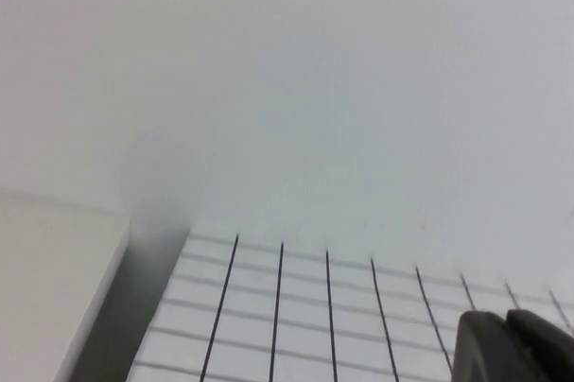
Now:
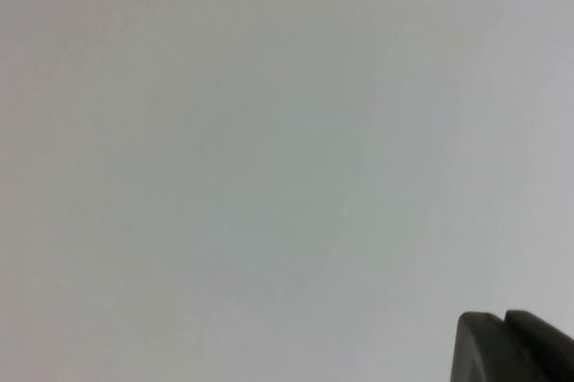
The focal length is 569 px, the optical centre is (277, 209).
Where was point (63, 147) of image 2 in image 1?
out of view
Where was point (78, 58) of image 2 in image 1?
out of view
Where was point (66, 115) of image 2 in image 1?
out of view
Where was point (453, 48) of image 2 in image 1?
out of view
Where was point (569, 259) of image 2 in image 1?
out of view
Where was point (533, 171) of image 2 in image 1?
out of view
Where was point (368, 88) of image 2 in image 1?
out of view
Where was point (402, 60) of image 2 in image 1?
out of view
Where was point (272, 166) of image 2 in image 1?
out of view
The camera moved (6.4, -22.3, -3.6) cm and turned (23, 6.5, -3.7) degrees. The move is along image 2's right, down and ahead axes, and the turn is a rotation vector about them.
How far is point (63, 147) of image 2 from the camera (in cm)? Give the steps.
Match in image 1: out of view, so can't triangulate
Depth by eye ≈ 37.3 cm
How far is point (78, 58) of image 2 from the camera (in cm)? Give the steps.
Match in image 1: out of view, so can't triangulate
Depth by eye ≈ 36.4 cm
